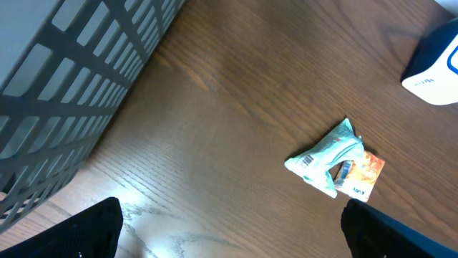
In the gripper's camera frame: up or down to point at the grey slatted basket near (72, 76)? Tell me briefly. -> Needs to go up.
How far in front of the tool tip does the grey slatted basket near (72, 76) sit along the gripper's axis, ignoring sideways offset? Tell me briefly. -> Approx. 0.073 m.
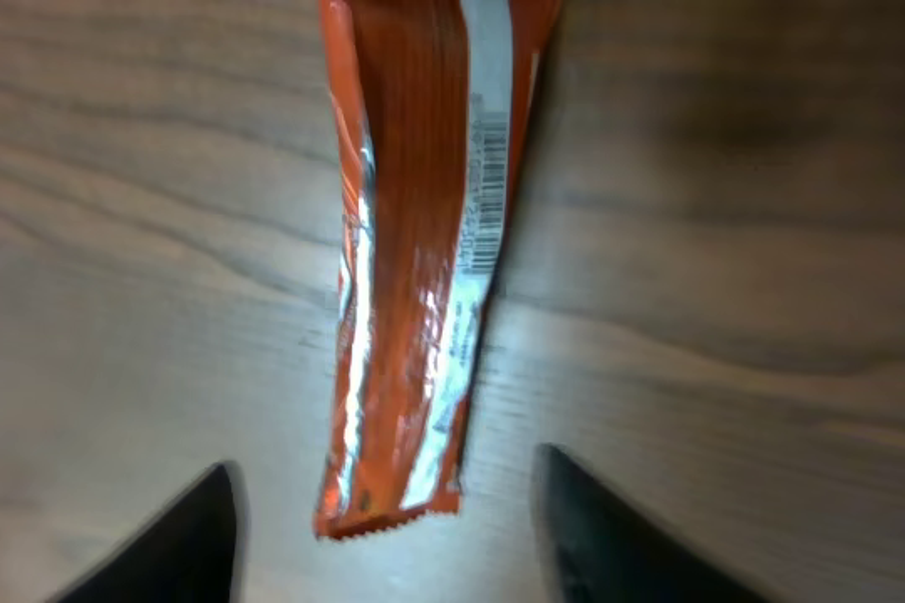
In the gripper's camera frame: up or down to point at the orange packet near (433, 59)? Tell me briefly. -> Needs to go up.
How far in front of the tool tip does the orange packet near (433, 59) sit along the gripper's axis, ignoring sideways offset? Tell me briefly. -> Approx. 0.034 m.
